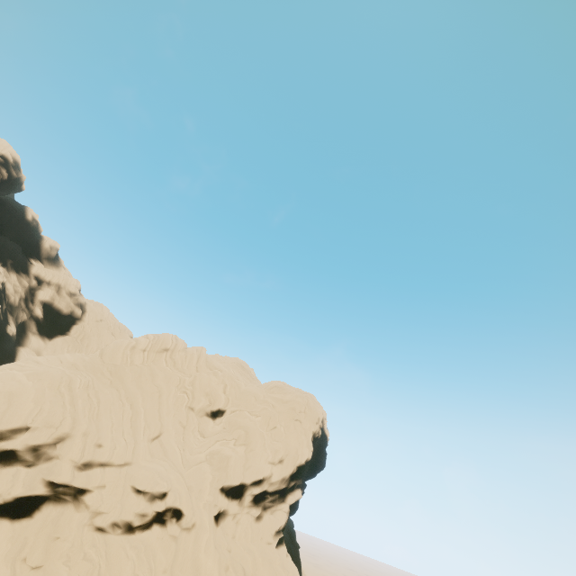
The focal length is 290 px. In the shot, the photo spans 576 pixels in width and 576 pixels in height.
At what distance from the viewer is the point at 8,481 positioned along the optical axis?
24.2 metres

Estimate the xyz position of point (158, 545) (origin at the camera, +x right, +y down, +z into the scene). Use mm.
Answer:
(-11589, 23138, 25844)

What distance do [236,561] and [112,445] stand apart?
1619 cm

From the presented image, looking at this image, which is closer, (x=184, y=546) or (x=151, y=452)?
(x=184, y=546)

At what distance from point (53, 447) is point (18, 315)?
65956 millimetres

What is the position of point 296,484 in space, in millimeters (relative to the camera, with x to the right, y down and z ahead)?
(1001, 23024, 33719)

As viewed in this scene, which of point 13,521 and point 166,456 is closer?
point 13,521

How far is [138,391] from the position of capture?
35.8 meters

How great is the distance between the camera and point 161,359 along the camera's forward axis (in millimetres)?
43594

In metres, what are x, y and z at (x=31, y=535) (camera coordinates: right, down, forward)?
(-20.92, 20.19, 23.53)

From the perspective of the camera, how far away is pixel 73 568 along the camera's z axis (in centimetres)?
2281

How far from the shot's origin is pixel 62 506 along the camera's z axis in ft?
82.0

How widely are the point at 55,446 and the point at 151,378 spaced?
12947mm

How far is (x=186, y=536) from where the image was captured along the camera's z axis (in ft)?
87.5

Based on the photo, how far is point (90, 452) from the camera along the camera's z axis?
89.5 feet

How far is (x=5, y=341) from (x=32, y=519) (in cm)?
5893

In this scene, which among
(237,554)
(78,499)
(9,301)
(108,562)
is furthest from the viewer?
(9,301)

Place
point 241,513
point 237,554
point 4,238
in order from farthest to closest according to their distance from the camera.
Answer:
point 4,238 > point 241,513 > point 237,554

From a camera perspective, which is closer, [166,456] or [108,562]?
[108,562]

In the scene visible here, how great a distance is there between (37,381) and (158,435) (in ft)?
44.5

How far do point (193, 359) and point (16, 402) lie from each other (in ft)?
70.7

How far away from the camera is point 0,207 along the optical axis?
7619cm

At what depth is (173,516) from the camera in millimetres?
27141
